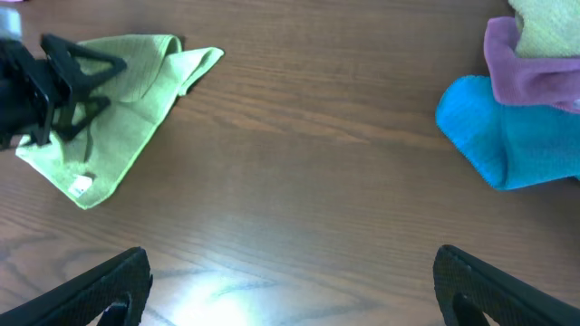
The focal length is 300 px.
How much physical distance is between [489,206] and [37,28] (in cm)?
71.4

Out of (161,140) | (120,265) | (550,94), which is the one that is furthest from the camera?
(161,140)

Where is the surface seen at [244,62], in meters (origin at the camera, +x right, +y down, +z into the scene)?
(-0.060, -0.140, 0.412)

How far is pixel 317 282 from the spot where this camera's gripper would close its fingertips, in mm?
260

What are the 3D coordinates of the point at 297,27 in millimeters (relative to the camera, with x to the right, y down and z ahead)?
(15, -189, 413)

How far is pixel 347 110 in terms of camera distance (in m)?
0.373

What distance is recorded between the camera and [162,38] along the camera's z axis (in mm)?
412

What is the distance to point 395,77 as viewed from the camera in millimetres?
374

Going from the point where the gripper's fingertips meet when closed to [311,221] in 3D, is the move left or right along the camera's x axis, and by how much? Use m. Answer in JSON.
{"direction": "right", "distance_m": 0.029}

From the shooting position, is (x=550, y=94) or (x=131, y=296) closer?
(x=131, y=296)

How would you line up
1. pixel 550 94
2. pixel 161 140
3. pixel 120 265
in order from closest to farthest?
pixel 120 265
pixel 550 94
pixel 161 140

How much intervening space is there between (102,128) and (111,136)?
2.2 centimetres

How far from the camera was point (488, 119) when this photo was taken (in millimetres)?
331

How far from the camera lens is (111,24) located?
0.464 m

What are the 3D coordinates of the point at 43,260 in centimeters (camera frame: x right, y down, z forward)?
(-32.4, 13.1, 38.7)

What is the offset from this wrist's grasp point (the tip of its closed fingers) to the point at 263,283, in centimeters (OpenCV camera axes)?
(-2.8, 10.7, 24.5)

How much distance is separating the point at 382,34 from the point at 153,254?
411 millimetres

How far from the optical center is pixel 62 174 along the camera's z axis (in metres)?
0.410

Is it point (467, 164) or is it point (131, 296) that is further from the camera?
point (467, 164)

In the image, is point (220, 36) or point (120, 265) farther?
point (220, 36)

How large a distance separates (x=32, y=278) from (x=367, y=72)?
1.692 ft

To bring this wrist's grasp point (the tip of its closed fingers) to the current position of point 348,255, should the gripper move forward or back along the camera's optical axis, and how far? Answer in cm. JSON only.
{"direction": "forward", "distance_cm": 23.9}

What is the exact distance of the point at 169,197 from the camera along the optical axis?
15.02 inches

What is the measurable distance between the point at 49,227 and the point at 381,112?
0.469m

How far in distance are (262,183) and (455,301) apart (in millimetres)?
295

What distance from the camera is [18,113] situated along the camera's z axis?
28.7 centimetres

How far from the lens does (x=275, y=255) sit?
1.132 feet
